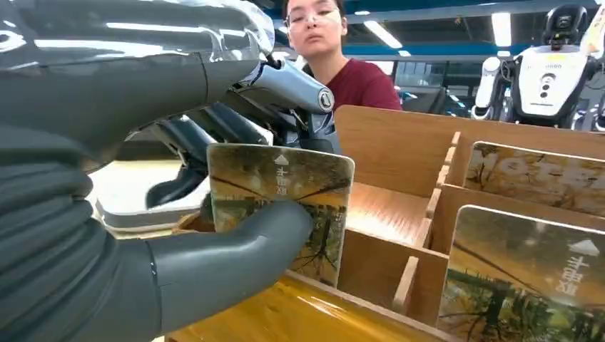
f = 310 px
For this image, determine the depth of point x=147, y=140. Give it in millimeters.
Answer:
~646 mm
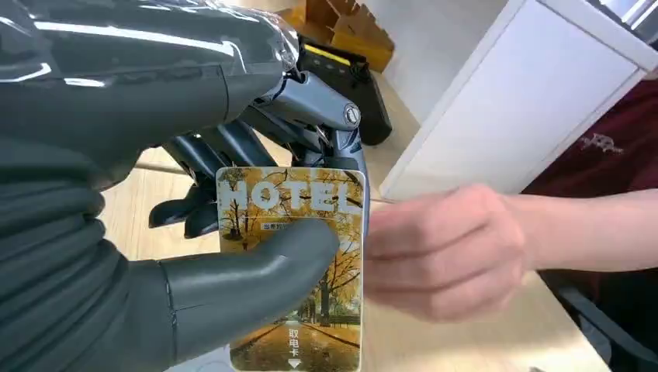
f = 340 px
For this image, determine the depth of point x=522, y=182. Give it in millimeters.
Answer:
~430 mm
